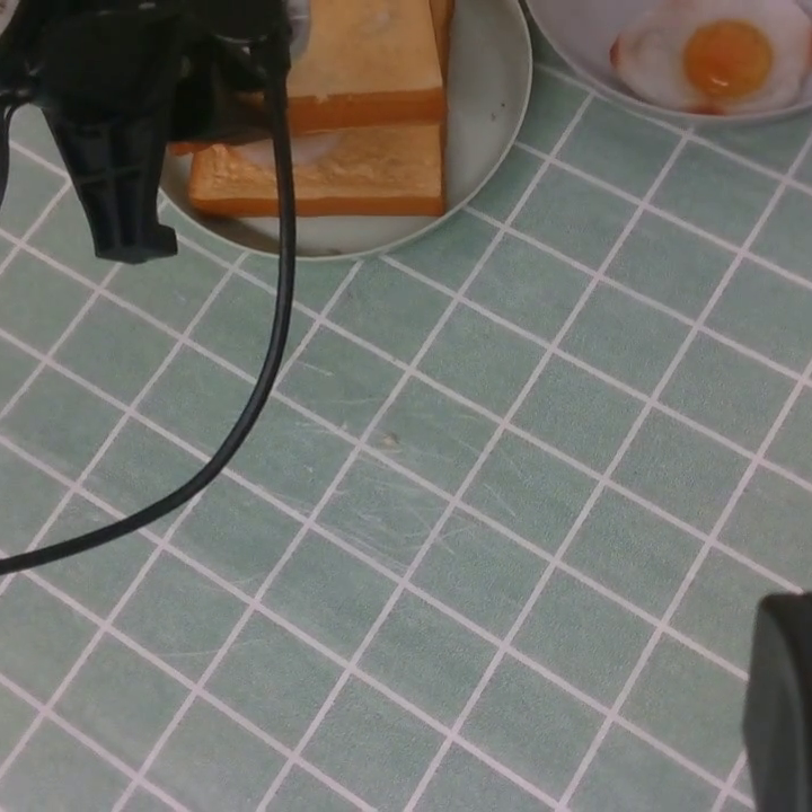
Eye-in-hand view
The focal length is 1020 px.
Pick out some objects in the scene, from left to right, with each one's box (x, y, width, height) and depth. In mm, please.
1. white plate: [162, 0, 370, 259]; 478 mm
2. bread slice: [188, 0, 265, 218]; 455 mm
3. bread slice: [288, 0, 159, 133]; 440 mm

